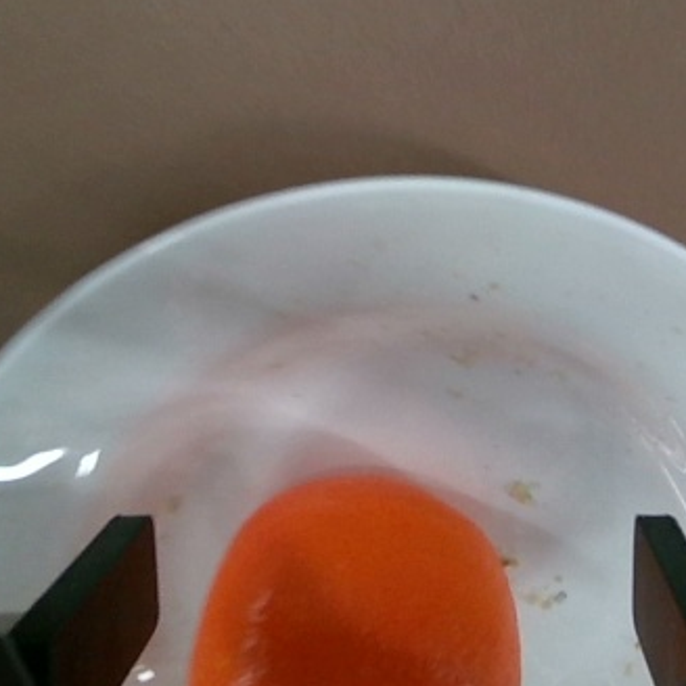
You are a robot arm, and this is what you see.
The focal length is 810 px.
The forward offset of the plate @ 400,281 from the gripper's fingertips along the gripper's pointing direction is 21 millimeters.
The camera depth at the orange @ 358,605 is 166 millimeters.
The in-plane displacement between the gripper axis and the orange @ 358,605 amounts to 8 millimeters to the left and 16 millimeters down.
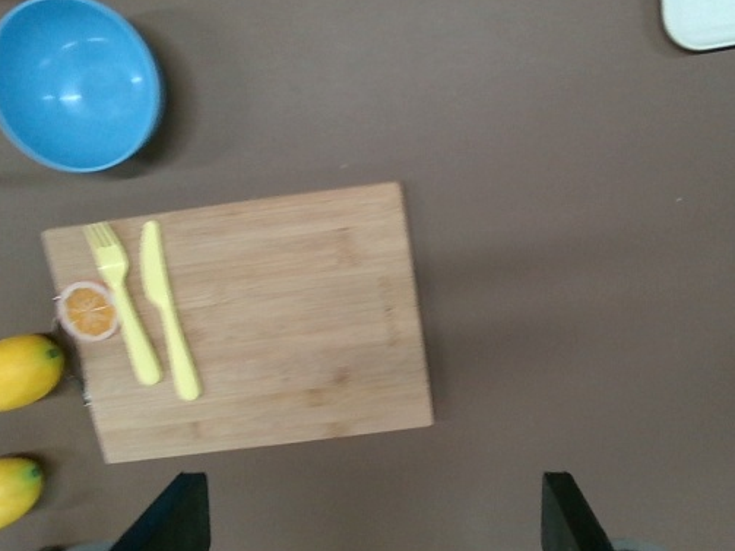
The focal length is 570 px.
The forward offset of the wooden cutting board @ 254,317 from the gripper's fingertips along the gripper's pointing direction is 365 millimeters.
